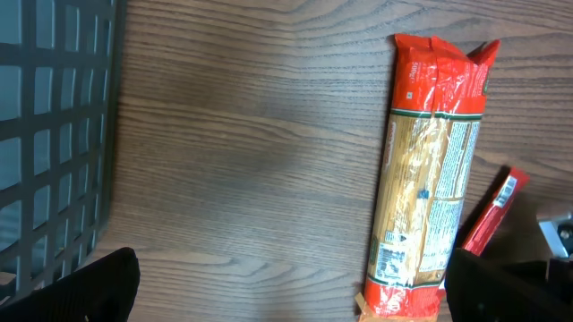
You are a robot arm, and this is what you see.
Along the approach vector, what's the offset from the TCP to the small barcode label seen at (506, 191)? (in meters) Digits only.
0.190
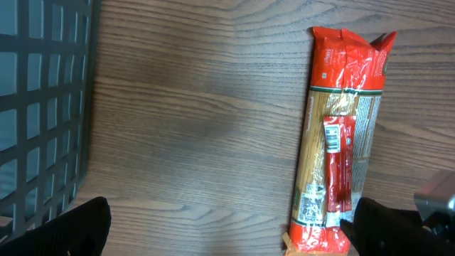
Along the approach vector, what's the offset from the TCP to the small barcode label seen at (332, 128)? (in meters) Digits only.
0.172
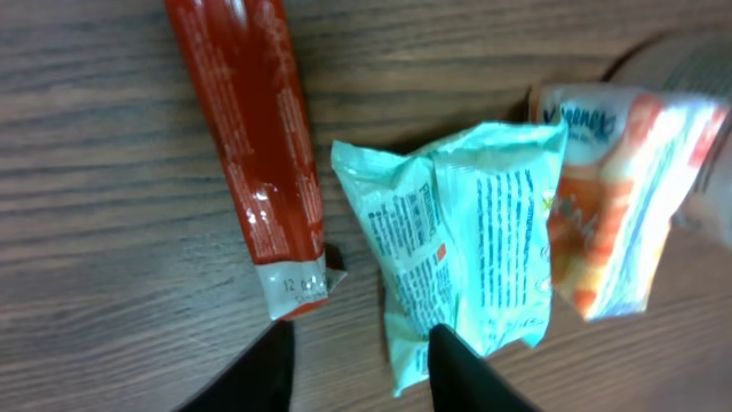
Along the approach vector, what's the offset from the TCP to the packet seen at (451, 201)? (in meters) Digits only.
0.036
